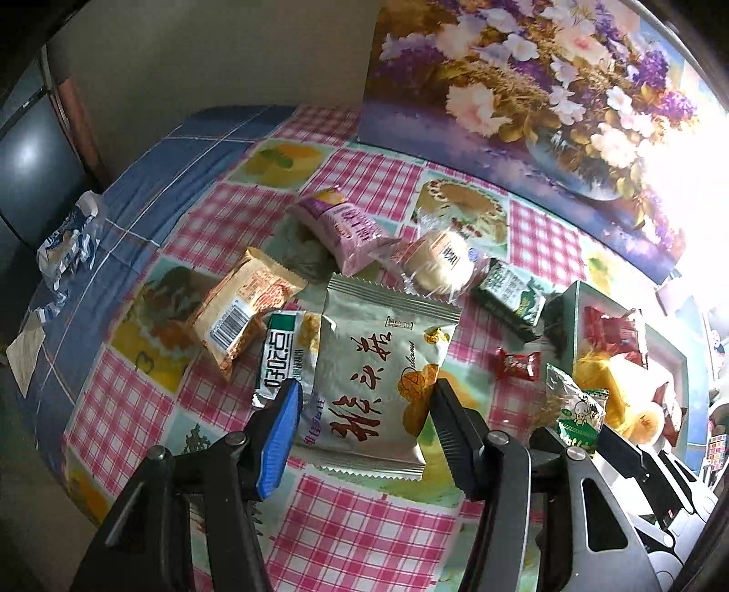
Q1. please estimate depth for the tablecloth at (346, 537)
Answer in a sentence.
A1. It's about 15.5 centimeters away.

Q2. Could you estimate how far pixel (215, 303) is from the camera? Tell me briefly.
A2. Roughly 19.2 centimeters.

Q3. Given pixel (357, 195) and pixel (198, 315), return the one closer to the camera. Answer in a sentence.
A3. The closer one is pixel (198, 315).

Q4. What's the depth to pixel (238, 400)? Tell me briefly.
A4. Looks like 19.8 centimeters.

